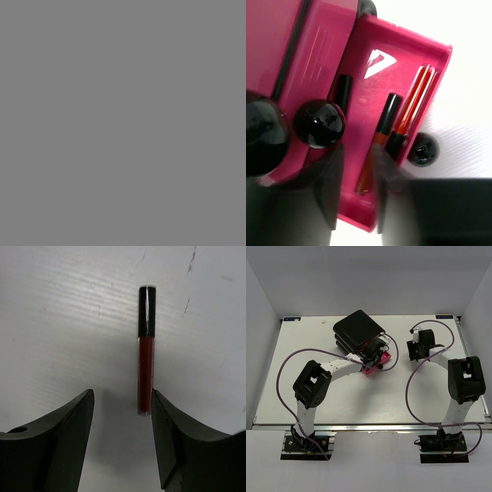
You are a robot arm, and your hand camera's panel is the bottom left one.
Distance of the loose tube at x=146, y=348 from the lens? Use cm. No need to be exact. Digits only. 16
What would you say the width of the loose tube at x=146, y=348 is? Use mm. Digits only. 13
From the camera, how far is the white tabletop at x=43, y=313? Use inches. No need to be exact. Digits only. 6
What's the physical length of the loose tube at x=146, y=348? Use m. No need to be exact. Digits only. 0.10
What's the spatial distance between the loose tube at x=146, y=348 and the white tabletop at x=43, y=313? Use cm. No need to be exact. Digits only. 9
